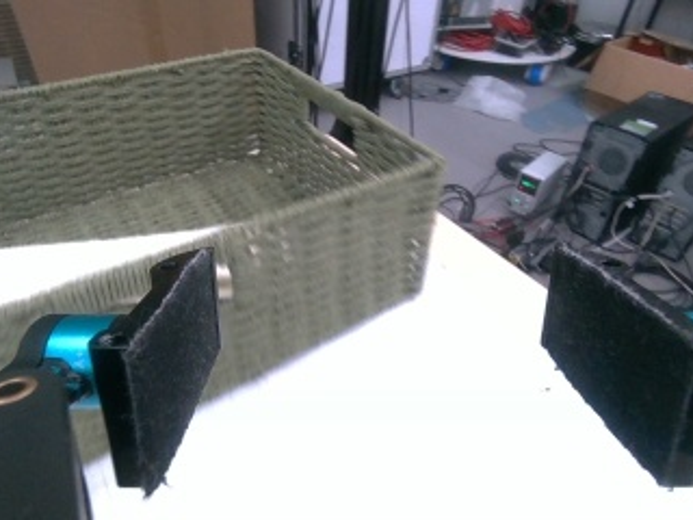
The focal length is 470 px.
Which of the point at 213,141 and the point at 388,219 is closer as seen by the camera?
the point at 388,219

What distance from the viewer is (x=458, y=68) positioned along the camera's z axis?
2714 millimetres

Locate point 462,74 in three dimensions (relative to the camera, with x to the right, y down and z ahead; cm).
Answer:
(64.5, -103.4, 263.7)

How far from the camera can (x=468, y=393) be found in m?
0.313

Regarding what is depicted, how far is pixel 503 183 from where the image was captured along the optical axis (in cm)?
179.9

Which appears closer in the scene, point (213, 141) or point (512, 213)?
point (213, 141)

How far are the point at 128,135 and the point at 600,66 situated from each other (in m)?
2.395

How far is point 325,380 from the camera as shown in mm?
314

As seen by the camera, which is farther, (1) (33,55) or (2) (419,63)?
(2) (419,63)

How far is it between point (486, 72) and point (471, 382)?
2.700 metres

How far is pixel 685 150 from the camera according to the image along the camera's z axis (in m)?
1.318

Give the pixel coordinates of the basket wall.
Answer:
(341, 248)

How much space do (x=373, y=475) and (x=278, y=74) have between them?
348 mm

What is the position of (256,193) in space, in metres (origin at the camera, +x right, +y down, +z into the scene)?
(-0.089, -0.065, 0.463)

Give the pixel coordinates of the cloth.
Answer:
(14, 269)

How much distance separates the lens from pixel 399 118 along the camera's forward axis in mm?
2200

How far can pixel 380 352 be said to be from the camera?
334 millimetres

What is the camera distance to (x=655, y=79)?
6.727ft

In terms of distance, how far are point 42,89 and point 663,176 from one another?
1634 millimetres
